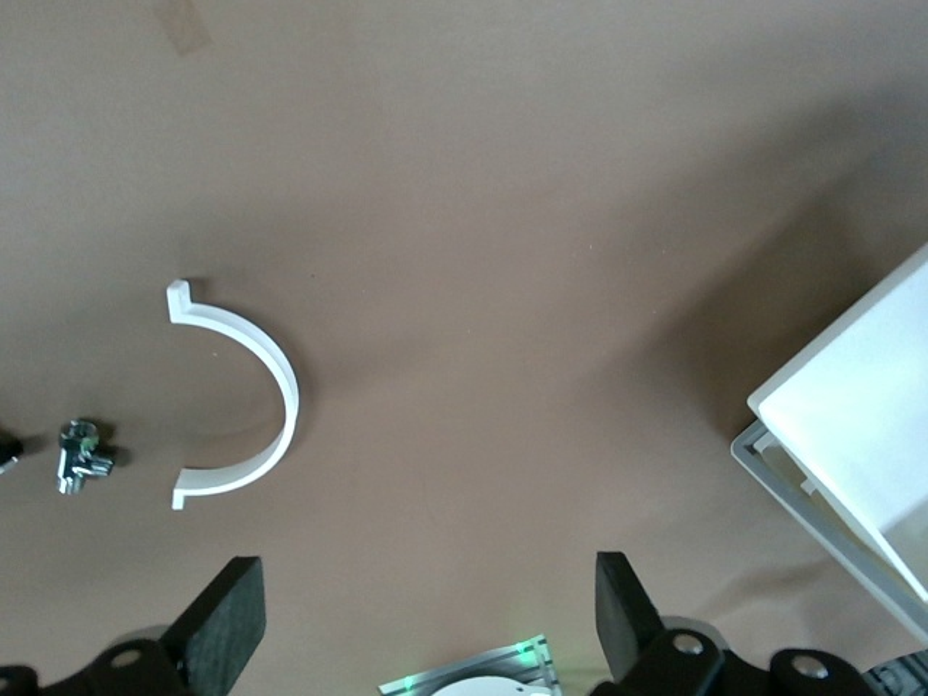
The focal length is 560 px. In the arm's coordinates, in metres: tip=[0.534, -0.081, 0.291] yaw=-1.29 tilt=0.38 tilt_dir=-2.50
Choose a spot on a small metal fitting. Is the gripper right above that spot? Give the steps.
Small metal fitting: at (84, 454)
Going straight down, the gripper lands at: (398, 272)
Error right in the picture ~ -0.257 m
Error up in the picture ~ -0.127 m
Picture right, in the arm's axes = (cos(yaw), sin(yaw)) = (cos(-1.29), sin(-1.29)) = (0.277, -0.961)
Picture up, in the arm's axes = (-sin(yaw), cos(yaw)) = (0.961, 0.277)
Move = error right * picture right + error up * picture up = -0.257 * (0.277, -0.961) + (-0.127) * (0.961, 0.277) = (-0.193, 0.212) m
Goal = tip + move = (0.534, -0.081) + (-0.193, 0.212) = (0.341, 0.131) m
Distance to move = sqrt((-0.193)**2 + 0.212**2) = 0.287 m
Lined up (within 0.02 m)? 0.287 >= 0.02, so no
